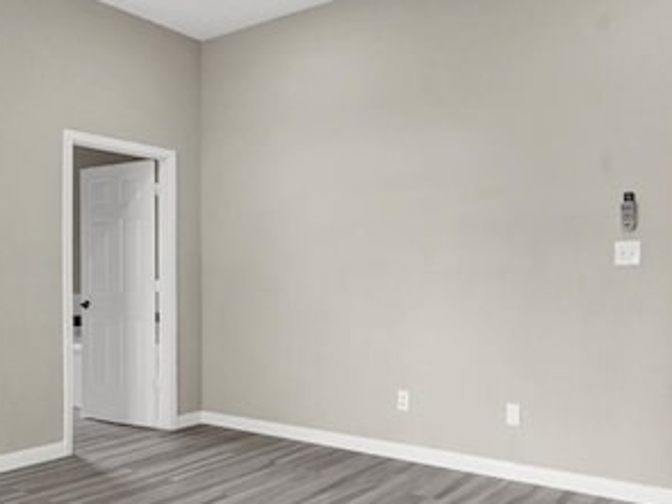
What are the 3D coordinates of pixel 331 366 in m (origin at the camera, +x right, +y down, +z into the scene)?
(-0.04, 0.85, 5.13)

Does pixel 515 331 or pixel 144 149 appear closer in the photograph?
pixel 515 331

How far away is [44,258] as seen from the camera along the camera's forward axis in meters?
4.65

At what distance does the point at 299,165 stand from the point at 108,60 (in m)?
1.63

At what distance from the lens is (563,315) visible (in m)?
4.15

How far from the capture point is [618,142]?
13.2 feet

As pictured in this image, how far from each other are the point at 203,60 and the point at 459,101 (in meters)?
2.45

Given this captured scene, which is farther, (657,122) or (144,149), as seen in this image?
(144,149)

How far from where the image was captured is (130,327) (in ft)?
18.9

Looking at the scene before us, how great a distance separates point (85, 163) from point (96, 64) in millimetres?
1864

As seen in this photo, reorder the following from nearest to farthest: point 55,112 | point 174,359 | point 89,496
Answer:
point 89,496
point 55,112
point 174,359

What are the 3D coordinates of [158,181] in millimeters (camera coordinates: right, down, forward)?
(-1474, -579, 5648)

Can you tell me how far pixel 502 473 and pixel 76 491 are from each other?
2.57m

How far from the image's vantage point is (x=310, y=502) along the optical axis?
12.6ft

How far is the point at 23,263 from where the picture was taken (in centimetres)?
452

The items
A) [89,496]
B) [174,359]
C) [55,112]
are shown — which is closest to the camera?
[89,496]

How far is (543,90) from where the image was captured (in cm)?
429

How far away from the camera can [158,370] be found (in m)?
5.60

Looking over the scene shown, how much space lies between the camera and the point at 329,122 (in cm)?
521

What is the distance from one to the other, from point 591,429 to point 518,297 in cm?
86

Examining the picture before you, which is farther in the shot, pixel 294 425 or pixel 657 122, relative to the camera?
pixel 294 425

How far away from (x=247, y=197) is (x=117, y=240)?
122 cm

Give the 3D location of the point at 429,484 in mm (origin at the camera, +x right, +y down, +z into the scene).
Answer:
(553, 1402, 4188)
